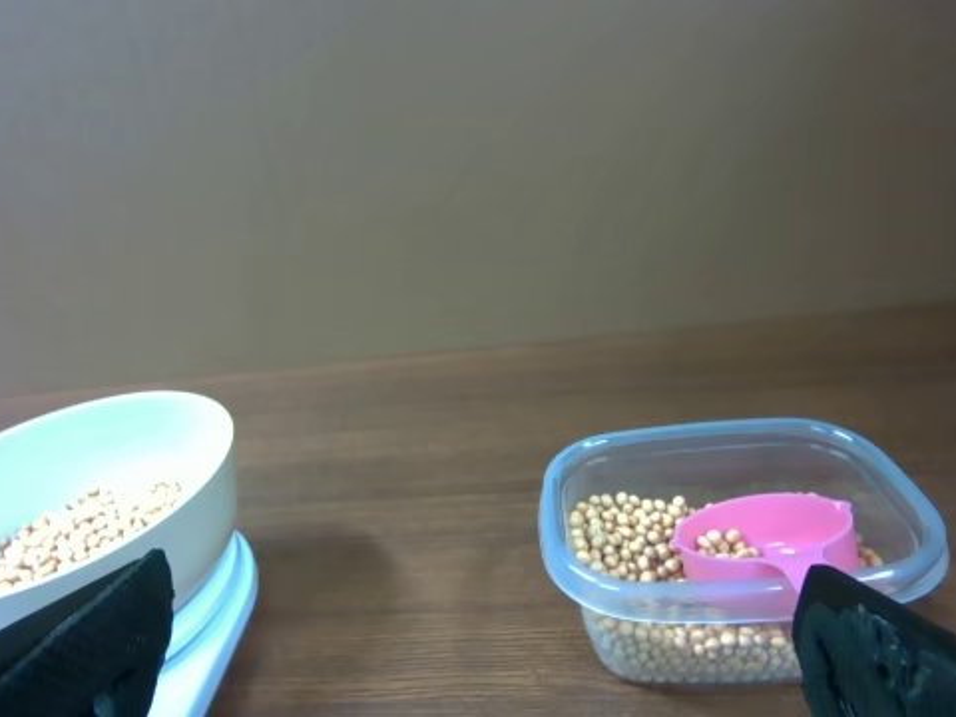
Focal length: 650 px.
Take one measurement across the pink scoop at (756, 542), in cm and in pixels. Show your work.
True span ≈ 7.5 cm
Opposite edges: (672, 542), (855, 542)
Apparent span = 855 - 672 = 183 px
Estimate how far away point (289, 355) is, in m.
0.649
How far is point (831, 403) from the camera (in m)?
0.474
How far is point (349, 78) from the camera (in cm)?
53.5
